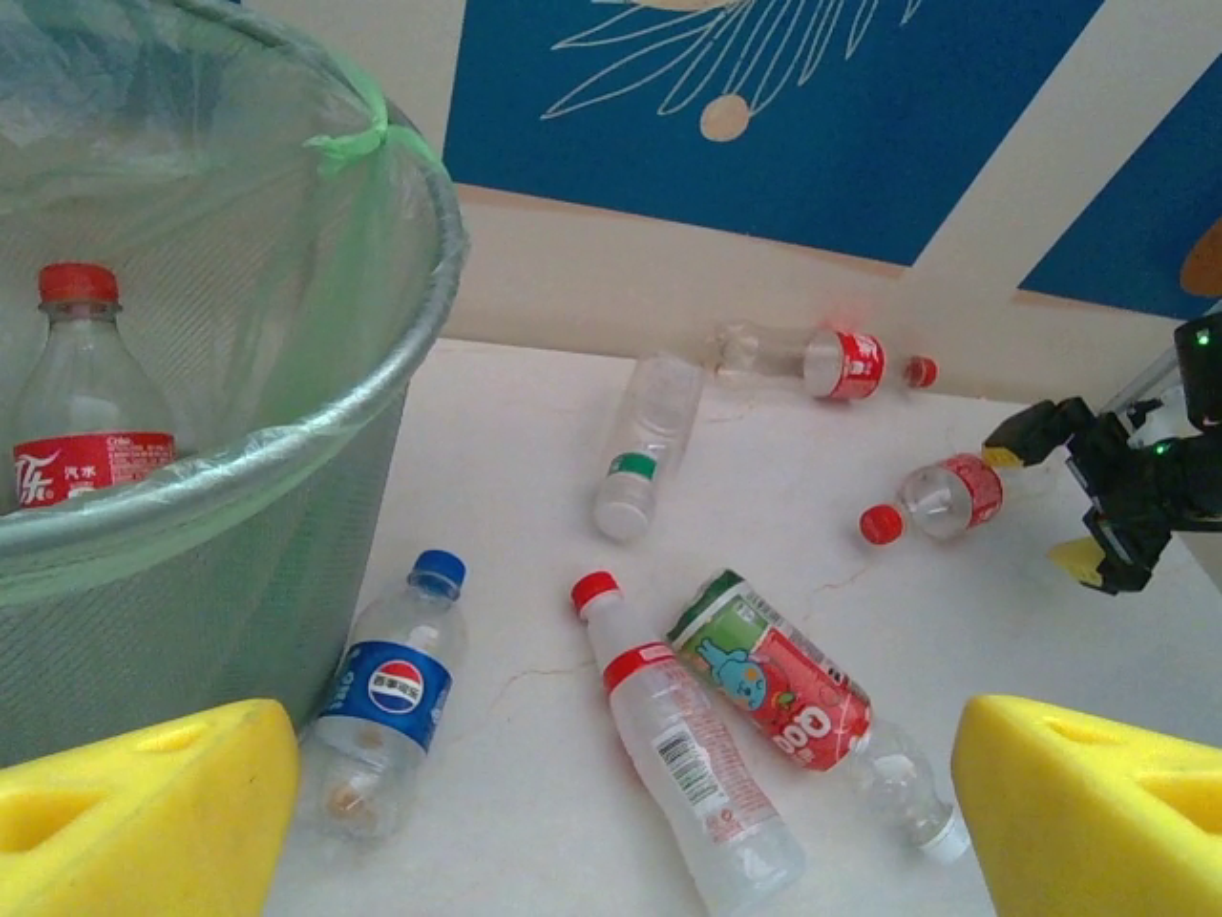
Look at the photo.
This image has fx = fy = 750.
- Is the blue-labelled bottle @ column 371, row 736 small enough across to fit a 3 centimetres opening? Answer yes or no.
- No
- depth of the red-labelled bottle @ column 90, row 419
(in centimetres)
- Looks like 33.2 centimetres.
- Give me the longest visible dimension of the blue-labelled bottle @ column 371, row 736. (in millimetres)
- Maybe 152 millimetres.
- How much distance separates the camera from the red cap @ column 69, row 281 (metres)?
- Roughly 0.339 metres.
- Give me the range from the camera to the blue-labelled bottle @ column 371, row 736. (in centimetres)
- Close to 35.1 centimetres.
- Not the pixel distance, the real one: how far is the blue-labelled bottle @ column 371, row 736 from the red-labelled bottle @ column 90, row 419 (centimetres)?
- Straight line: 19.1 centimetres.
